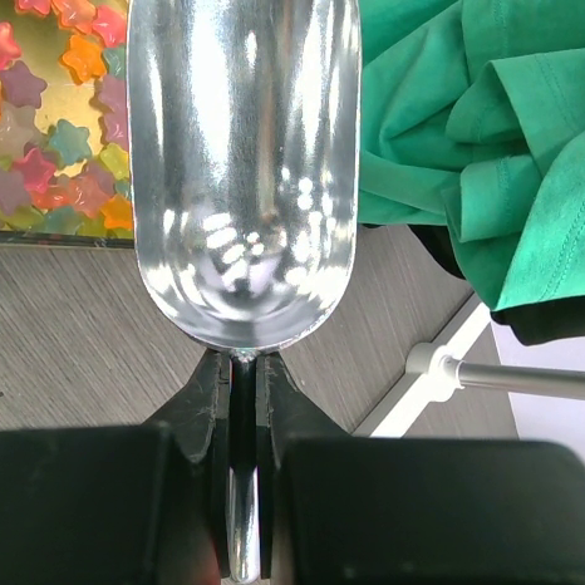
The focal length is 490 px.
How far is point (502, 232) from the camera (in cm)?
22.2
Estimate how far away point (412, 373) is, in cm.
47.4
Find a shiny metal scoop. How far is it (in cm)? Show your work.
Location: (245, 84)
Edges: (133, 177), (355, 177)
Span in pixels = 355 - 133 = 222 px
Physical span ≈ 5.7 cm
Distance = focal length * physical span / span in pixels = 490 * 5.7 / 222 = 12.6 cm
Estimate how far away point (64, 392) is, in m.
0.249
